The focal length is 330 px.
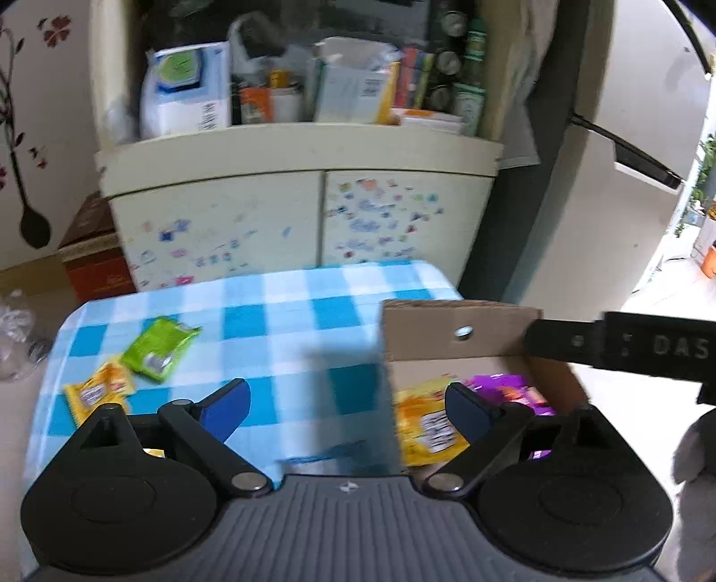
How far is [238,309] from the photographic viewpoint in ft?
1.296

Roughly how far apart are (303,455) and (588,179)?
516mm

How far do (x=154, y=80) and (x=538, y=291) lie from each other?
2.105 ft

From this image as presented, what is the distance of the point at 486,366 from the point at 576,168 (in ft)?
1.033

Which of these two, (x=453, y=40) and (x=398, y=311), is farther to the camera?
(x=453, y=40)

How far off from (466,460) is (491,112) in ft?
1.651

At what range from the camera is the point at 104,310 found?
0.372 meters

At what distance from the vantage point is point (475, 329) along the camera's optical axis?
0.333 m

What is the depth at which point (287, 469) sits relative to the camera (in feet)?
0.846

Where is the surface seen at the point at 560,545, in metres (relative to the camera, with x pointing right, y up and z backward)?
(0.035, -0.039, -0.036)

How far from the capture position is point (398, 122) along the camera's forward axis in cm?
37.9

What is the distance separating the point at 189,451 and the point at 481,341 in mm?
329

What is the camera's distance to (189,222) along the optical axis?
365 millimetres

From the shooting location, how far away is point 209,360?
0.334m

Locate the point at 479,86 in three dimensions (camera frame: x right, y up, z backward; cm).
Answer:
(19.3, 32.6, -38.7)

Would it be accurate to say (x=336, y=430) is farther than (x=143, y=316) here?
No

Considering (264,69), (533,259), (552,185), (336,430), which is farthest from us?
(533,259)

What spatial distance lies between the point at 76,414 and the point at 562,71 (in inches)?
29.84

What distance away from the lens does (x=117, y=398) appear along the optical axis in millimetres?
267

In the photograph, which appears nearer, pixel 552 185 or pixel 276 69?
pixel 276 69

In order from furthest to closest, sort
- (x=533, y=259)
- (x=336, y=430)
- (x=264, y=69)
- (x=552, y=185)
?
(x=533, y=259) > (x=552, y=185) > (x=264, y=69) > (x=336, y=430)

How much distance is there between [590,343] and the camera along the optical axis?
0.109m

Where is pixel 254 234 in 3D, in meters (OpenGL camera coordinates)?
(-0.120, 0.092, -0.406)
